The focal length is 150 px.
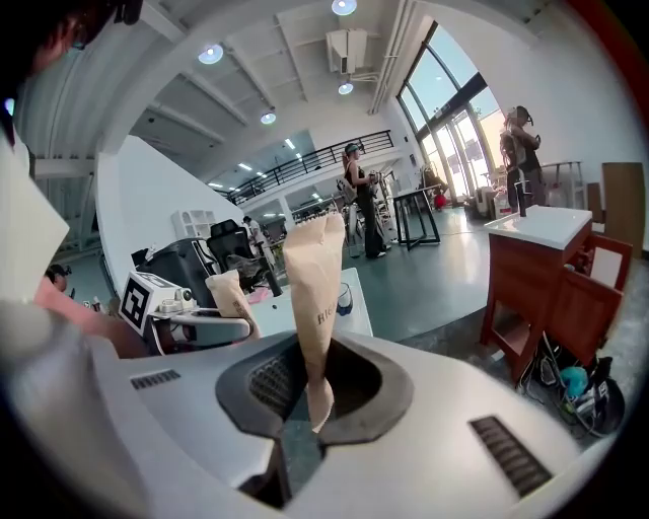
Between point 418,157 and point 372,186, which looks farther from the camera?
point 418,157

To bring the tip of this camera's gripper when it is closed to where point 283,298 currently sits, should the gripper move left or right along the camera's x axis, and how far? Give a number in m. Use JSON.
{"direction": "left", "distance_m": 0.158}

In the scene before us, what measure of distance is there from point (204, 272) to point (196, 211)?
2.050 m

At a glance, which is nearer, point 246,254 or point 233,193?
point 246,254

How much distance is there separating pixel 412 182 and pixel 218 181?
27.262 ft

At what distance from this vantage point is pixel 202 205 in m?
2.843

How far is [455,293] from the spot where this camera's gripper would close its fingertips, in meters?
1.201

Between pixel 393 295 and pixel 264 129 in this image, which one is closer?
pixel 393 295

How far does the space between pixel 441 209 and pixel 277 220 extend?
20.945 feet

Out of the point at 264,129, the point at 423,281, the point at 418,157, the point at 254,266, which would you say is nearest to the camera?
the point at 423,281

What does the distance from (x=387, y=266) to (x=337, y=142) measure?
19.133ft

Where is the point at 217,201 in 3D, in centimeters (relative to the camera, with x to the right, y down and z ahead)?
(-274.4, -140.0, 339.8)

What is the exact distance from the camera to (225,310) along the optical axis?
172 mm

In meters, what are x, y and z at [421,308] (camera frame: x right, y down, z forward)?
(0.646, 0.354, 0.878)

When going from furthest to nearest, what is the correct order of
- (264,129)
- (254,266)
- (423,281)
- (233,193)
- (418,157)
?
(233,193) > (264,129) > (418,157) > (254,266) > (423,281)

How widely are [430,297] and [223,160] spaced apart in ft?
26.674

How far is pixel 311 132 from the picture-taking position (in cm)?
517.3

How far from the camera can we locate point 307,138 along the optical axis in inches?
218.30

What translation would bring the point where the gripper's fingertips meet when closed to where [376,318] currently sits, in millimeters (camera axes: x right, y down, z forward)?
(378, 390, 879)

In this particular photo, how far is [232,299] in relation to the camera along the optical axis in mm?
175

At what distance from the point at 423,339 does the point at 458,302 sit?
0.356 metres

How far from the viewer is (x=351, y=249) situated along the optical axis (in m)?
3.002

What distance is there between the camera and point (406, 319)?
2.803ft

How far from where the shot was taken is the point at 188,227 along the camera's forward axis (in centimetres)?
227.7

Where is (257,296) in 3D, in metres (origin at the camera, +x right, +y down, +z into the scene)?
(-0.304, 0.191, 0.660)

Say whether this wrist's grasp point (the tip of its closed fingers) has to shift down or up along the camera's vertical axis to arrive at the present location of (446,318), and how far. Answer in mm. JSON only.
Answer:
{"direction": "down", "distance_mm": 313}

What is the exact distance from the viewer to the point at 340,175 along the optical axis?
5.499m
